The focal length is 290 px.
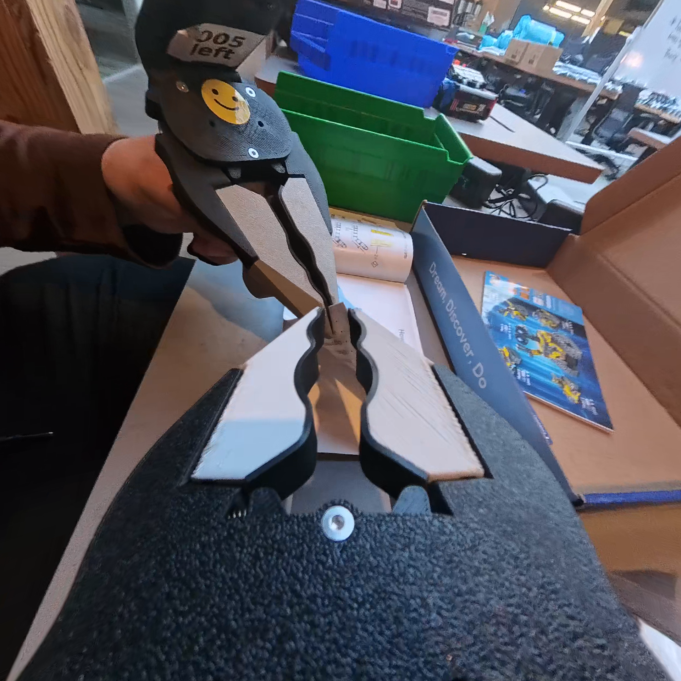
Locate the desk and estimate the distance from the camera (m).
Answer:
(191, 353), 0.224 m

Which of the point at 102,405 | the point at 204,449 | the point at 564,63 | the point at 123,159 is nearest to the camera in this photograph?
the point at 204,449

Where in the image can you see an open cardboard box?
(626, 228)

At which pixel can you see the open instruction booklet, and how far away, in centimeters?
(372, 254), 30.1 centimeters

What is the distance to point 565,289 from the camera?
15.33 inches

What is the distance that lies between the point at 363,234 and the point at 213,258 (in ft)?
0.528

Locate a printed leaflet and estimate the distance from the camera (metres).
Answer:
(541, 346), 0.305 metres

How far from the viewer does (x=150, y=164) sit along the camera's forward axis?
6.99 inches

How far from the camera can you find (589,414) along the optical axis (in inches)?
10.13

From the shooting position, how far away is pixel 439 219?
35.5cm

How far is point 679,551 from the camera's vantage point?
0.200m

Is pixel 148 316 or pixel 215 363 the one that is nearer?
pixel 215 363

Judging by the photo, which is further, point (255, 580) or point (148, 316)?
point (148, 316)

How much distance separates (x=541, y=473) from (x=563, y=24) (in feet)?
24.540

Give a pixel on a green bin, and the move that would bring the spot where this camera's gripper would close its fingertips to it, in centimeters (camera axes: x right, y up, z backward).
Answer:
(372,154), offset (4.0, 22.0, -20.8)

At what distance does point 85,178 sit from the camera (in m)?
0.197

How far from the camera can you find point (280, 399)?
3.27 inches

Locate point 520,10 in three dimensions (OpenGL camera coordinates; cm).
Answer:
(290.3, 531.6, -460.7)

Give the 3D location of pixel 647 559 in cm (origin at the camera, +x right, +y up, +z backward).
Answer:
(20.7, -14.7, -19.2)

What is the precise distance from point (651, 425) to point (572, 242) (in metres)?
0.249

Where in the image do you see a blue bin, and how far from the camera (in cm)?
[372, 55], 54.2 cm

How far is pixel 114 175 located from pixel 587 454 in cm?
41.1

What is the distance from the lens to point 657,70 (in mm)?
2041
